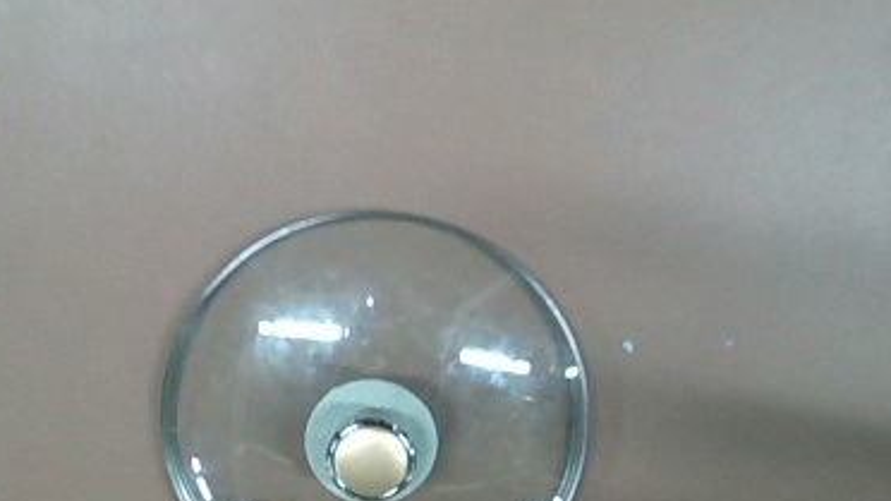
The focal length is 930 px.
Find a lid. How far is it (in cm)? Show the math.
Pixel: (377, 391)
Endpoints: (164, 414), (585, 414)
Size in the image = 585 - 164 = 421 px
True size: about 24.1 cm
Distance = focal length * true size / size in the image = 930 * 24.1 / 421 = 53.2 cm
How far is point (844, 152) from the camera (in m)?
0.499
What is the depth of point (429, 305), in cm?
52.1
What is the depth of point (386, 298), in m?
0.522
